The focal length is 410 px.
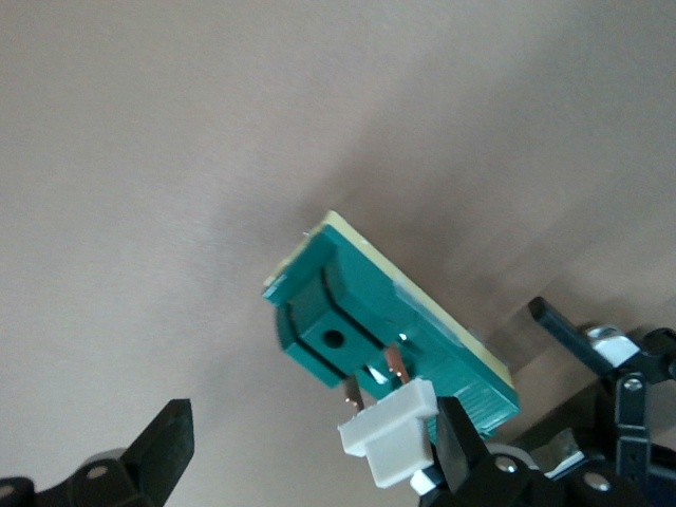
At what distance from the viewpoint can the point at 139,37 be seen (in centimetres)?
16.4

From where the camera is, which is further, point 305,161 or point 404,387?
point 305,161

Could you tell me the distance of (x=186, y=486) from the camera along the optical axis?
0.847 feet

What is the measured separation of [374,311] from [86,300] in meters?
0.160

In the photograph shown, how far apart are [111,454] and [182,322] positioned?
0.371ft

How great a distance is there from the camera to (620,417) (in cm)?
17.2

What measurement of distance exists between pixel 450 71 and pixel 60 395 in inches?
10.74

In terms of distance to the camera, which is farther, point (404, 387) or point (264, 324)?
point (264, 324)

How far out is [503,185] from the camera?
170 mm

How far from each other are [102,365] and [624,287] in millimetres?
270

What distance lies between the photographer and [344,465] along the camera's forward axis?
0.782ft

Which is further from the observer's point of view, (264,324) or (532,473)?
(264,324)

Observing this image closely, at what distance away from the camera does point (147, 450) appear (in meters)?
0.115

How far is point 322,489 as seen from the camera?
0.247m

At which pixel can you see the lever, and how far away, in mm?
(393, 444), 143 mm

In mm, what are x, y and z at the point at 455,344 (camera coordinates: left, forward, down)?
(-49, 173, 38)

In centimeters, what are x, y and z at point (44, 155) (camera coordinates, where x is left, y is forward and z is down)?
(13.7, 18.7, -4.6)

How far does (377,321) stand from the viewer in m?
0.149
